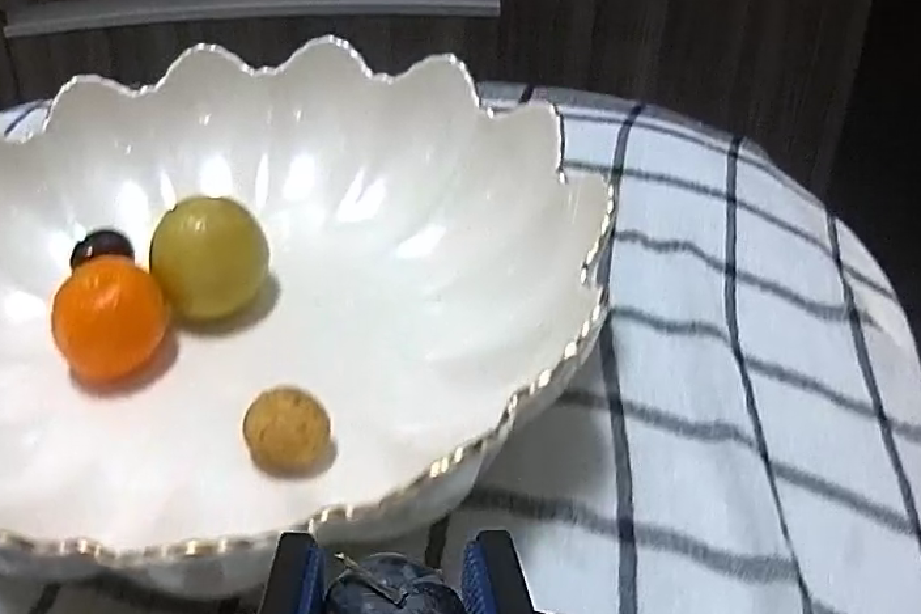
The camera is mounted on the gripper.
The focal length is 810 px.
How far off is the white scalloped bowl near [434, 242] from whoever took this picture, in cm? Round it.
Its depth is about 33 centimeters.

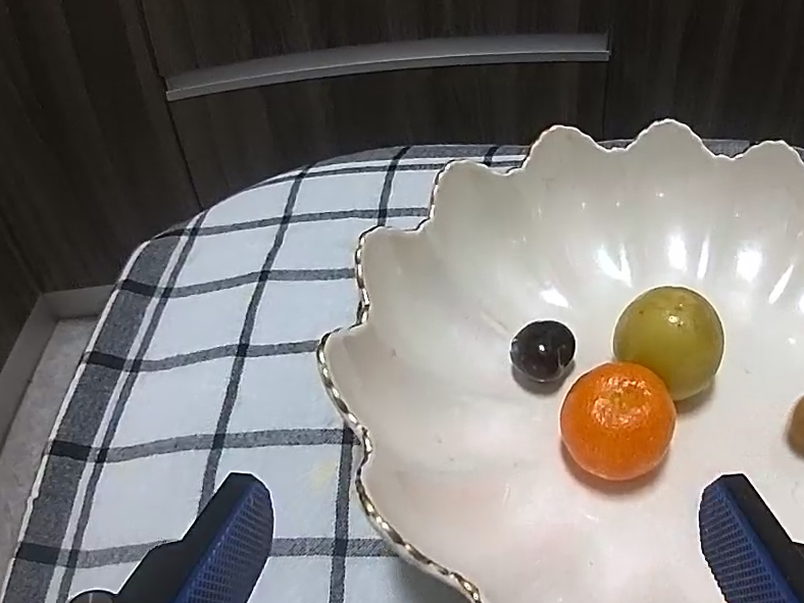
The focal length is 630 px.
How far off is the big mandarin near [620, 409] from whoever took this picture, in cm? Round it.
Its depth is about 22 centimeters.

